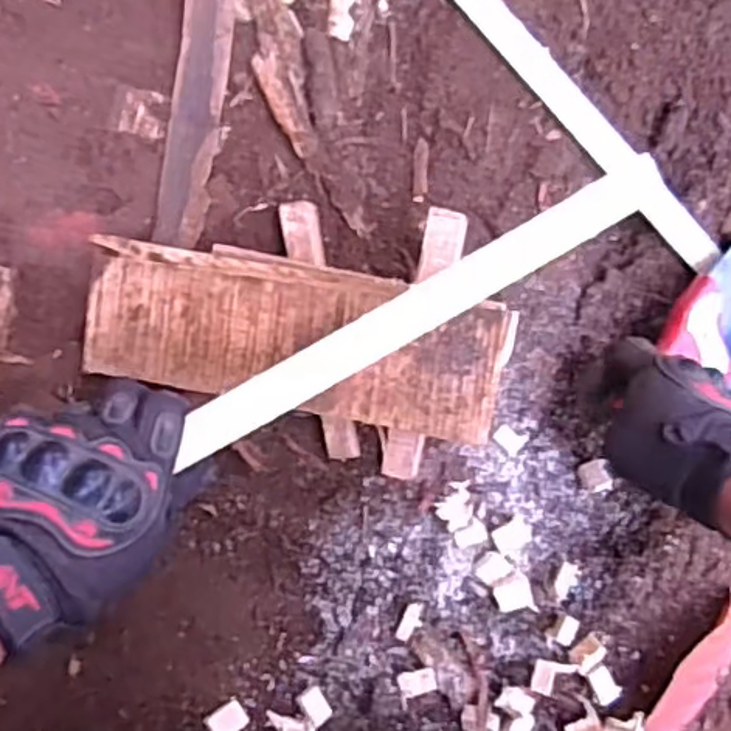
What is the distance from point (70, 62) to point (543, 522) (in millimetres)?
485

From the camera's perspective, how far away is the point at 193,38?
0.645 metres

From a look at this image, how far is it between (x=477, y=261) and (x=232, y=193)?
0.742 feet

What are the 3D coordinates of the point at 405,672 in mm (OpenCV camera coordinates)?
(30, 221, 625)

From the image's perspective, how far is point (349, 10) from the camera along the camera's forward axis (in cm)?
68.2

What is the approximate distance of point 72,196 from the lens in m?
0.636

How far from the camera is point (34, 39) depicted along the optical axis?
0.646m

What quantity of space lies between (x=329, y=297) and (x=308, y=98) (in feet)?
0.606

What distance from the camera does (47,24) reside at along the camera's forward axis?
0.647 meters

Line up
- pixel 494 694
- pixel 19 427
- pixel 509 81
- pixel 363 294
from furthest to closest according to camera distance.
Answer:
1. pixel 509 81
2. pixel 494 694
3. pixel 363 294
4. pixel 19 427

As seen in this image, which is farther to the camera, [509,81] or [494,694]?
[509,81]

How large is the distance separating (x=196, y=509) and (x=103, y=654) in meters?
0.117

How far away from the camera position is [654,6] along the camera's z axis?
0.716 metres

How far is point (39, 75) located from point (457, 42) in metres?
0.313

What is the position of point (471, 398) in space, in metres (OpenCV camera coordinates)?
(0.067, 0.021, 0.545)

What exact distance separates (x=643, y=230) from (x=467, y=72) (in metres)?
0.191

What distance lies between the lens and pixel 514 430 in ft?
2.165

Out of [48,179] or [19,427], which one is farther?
[48,179]

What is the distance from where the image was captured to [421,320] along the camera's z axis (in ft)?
1.620

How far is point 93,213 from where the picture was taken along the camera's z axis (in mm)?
637

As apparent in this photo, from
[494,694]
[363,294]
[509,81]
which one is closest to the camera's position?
[363,294]

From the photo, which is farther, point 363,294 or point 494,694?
point 494,694

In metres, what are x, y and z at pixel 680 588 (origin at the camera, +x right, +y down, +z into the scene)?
(0.244, 0.173, 0.663)
